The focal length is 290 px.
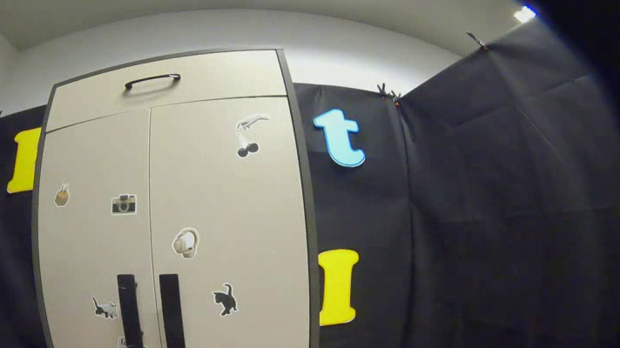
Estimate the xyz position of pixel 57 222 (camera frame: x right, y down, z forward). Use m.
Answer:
(-0.444, 0.075, 0.341)

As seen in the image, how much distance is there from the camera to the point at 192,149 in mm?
451

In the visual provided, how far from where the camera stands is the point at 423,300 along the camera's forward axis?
0.965 m

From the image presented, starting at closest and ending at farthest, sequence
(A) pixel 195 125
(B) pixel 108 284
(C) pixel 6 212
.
(B) pixel 108 284
(A) pixel 195 125
(C) pixel 6 212

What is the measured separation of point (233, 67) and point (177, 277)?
0.477 metres

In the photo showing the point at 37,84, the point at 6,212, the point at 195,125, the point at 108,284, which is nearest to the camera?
the point at 108,284

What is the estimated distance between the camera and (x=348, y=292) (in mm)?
963

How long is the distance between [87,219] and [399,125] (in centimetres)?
128.6

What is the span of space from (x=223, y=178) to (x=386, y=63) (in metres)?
1.427

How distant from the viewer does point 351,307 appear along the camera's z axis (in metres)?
0.948

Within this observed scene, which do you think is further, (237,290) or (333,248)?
(333,248)

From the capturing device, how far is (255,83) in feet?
1.746

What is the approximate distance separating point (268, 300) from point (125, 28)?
1617 mm

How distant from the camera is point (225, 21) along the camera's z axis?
51.25 inches

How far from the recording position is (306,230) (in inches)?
17.77

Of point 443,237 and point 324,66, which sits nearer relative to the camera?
point 443,237

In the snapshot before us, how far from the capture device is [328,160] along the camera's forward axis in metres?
1.096

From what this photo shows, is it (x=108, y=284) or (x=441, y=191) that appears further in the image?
(x=441, y=191)

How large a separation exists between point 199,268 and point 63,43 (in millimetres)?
1561

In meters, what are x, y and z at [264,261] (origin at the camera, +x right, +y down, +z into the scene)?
(-0.069, 0.156, 0.417)

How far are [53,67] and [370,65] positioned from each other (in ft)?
5.290

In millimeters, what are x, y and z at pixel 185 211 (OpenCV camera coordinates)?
(-198, 66, 411)

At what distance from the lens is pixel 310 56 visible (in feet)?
4.374
